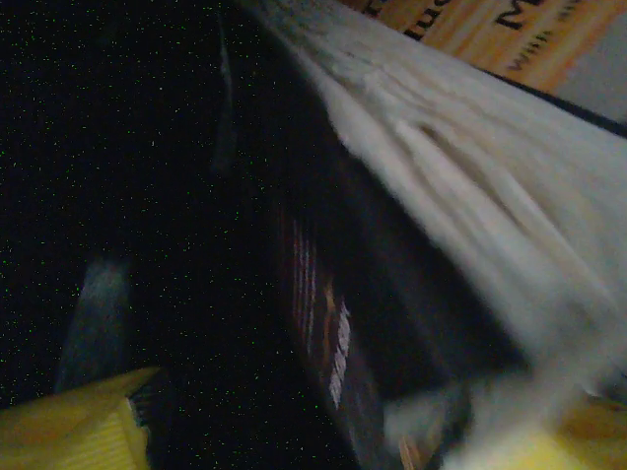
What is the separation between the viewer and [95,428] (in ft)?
0.21

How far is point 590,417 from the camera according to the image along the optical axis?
0.07 metres

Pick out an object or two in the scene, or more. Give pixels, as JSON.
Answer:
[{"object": "orange glossy book cover", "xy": [511, 38]}]

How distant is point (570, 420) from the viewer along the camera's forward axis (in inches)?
2.68

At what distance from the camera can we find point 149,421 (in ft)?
0.27

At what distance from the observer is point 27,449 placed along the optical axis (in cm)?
6.0

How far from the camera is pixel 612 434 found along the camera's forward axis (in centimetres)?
6.4
